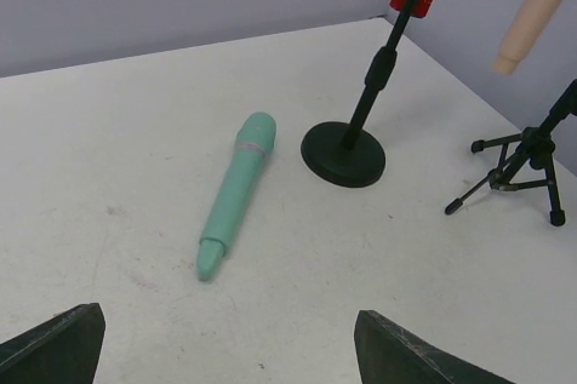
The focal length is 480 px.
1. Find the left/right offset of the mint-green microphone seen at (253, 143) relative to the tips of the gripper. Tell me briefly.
Close to 0.012 meters to the right.
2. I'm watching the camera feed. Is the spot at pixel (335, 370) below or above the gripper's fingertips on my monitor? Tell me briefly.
The spot at pixel (335, 370) appears below the gripper's fingertips in the 2D image.
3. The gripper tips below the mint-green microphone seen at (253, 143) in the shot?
Yes.
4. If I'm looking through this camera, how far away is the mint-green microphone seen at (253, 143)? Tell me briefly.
Looks like 0.538 meters.
